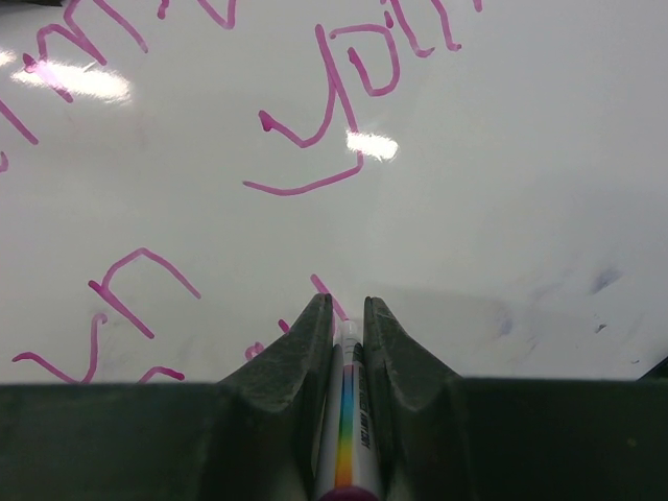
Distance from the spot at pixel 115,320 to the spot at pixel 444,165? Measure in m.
0.142 m

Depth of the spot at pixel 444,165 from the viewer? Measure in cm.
17.4 cm

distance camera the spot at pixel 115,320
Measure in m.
0.180 m

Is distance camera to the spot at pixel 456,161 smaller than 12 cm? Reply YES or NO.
NO

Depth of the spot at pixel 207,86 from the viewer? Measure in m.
0.164 m

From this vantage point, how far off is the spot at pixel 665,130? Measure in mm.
176 mm

